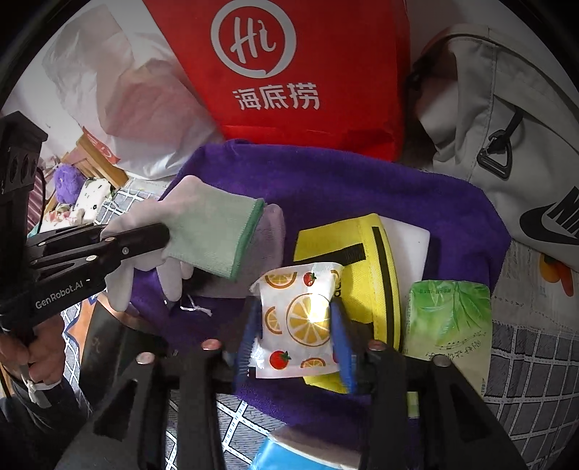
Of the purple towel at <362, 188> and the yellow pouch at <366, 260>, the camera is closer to the yellow pouch.
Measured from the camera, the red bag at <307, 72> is 0.14 meters away.
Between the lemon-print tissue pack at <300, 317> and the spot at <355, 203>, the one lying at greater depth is the spot at <355, 203>.
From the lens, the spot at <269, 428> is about 0.13 meters away.
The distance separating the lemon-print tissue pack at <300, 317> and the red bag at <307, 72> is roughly 0.18 meters.
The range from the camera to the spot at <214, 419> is 0.04 meters.
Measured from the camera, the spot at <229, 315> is 0.18 meters away.
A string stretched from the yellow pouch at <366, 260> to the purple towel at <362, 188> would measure 0.10 meters.
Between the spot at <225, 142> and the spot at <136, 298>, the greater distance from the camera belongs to the spot at <225, 142>.
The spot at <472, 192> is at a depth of 0.14 meters.
